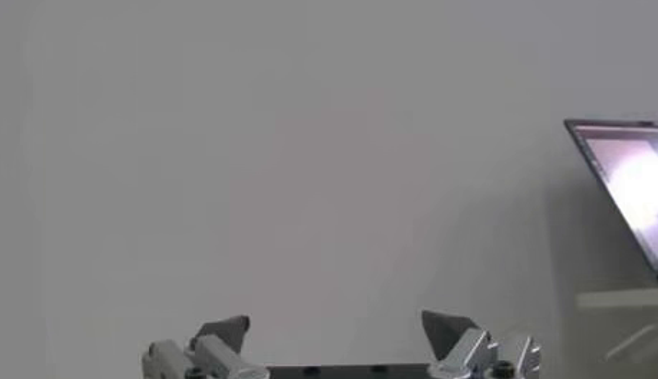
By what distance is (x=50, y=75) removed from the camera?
0.604 meters

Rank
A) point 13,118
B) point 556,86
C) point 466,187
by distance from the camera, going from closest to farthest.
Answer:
point 13,118 → point 466,187 → point 556,86

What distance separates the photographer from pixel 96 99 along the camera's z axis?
24.03 inches

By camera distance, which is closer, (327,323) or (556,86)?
(327,323)

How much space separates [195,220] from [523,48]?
59.1cm

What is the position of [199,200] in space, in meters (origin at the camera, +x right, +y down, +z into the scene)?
(-0.166, 0.014, 0.612)

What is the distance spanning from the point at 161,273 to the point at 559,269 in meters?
0.573

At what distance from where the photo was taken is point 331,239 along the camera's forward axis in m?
0.642

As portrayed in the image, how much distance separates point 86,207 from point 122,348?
6.91 inches

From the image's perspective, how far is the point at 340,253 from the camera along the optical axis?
0.640 meters

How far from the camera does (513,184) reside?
73.1cm

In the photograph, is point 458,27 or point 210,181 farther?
point 458,27

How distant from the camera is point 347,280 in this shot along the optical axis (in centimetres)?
63.3

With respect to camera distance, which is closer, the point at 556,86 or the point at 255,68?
the point at 255,68

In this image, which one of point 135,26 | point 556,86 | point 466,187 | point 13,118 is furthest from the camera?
point 556,86

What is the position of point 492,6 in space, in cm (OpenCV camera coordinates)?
(26.8, -29.8, 79.7)

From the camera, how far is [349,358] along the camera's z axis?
609 mm

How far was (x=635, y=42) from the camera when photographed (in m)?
0.856

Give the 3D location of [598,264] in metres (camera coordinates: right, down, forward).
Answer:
(0.419, 0.117, 0.731)

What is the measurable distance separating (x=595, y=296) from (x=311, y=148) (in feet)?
1.350

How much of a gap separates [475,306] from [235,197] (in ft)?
1.206

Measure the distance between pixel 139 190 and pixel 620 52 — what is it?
0.820 metres

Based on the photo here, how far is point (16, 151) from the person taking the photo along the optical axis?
57.4cm
